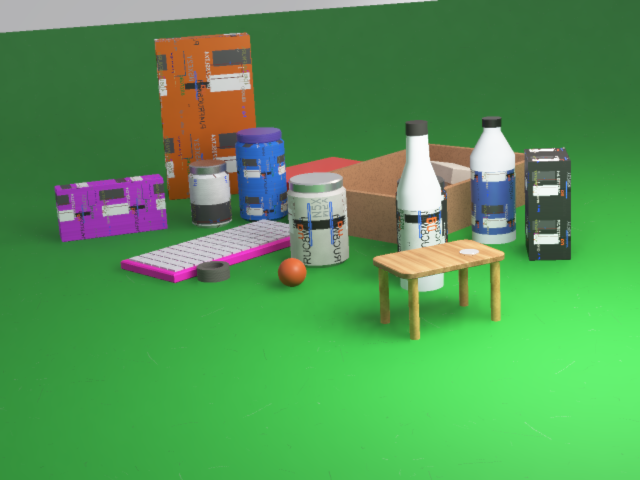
How far are the jar located at (210, 193) and the box located at (203, 102) from each other? In m, please. -> approx. 0.28 m
How far are point (257, 194) and point (481, 334) from each other? In m, please. -> approx. 0.69 m
How far are point (355, 37) and point (593, 89) from each other? In m, please. -> approx. 1.82 m
How far are point (393, 179) and point (463, 159) from each other? In m, please. -> approx. 0.14 m
Which is at a greater distance from the camera, the box located at (203, 102) or point (593, 89)? -> point (593, 89)
Of the two, point (597, 400) and the jar located at (210, 193), which is closest to the camera? -> point (597, 400)
Estimate the camera's range to point (463, 159). In m, please. -> approx. 2.27 m
Point (481, 334) and point (393, 179): how much farther off is the second one? In m, please. -> approx. 0.74 m
